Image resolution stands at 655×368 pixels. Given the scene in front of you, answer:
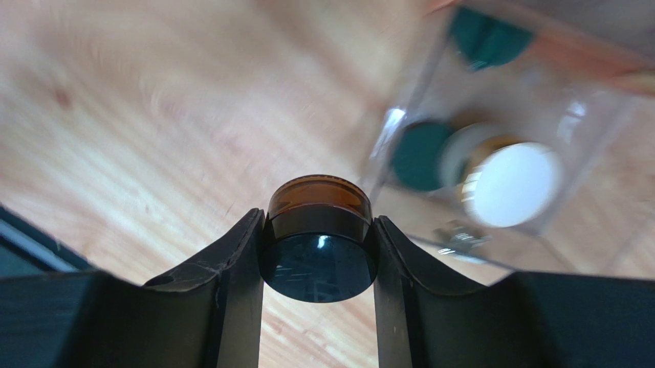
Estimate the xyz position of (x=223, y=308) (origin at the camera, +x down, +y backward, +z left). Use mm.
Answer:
(28, -74, 22)

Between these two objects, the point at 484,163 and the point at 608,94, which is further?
the point at 608,94

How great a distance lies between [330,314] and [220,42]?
242mm

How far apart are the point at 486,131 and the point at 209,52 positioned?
19.4 centimetres

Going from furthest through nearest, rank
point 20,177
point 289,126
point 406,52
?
point 20,177 > point 289,126 > point 406,52

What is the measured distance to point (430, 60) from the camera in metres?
0.220

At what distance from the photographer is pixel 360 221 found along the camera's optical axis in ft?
0.409

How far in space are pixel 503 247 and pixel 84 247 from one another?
357 mm

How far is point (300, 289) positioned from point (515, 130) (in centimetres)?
19.8

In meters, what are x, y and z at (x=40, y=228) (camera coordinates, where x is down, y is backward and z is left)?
(0.039, -0.277, 0.240)

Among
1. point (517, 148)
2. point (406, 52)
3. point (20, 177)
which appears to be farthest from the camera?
point (20, 177)

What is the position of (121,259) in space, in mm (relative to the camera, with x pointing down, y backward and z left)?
(68, -287, 177)

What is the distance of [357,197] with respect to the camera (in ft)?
0.446

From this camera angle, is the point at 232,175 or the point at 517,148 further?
the point at 232,175

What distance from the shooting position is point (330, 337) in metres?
0.312

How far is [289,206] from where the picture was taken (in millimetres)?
129

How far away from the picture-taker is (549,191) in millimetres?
195

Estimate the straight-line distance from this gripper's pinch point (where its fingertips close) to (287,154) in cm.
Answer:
10.8

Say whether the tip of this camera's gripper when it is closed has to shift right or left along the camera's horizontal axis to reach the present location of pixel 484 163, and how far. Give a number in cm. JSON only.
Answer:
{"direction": "right", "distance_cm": 9.2}

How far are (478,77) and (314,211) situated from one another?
0.169m

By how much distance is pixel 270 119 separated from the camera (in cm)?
23.8

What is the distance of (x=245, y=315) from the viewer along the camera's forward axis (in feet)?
0.310

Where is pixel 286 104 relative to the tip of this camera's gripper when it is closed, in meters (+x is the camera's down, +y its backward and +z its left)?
(-0.073, -0.084, 0.025)

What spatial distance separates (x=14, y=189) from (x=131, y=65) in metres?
0.150

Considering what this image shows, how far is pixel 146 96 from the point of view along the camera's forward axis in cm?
23.4

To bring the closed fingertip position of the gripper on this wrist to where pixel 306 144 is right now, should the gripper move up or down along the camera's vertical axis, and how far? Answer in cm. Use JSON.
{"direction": "up", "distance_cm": 4.5}

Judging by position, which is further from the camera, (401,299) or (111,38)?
(111,38)
